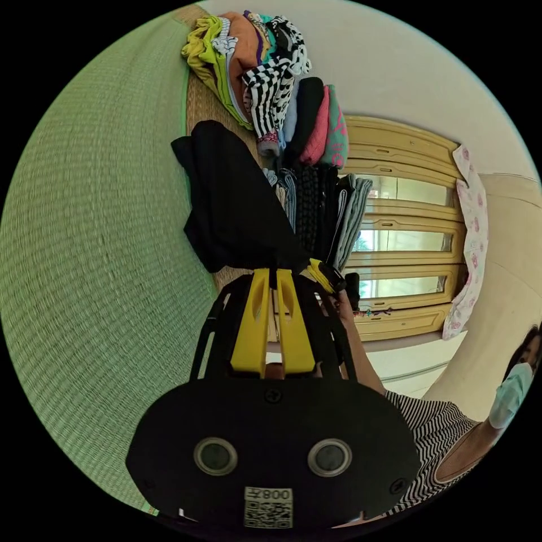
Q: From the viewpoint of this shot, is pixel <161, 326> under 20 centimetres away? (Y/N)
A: Y
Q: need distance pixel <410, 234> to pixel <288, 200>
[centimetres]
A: 105.6 centimetres
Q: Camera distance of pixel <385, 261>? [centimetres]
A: 102.0 centimetres
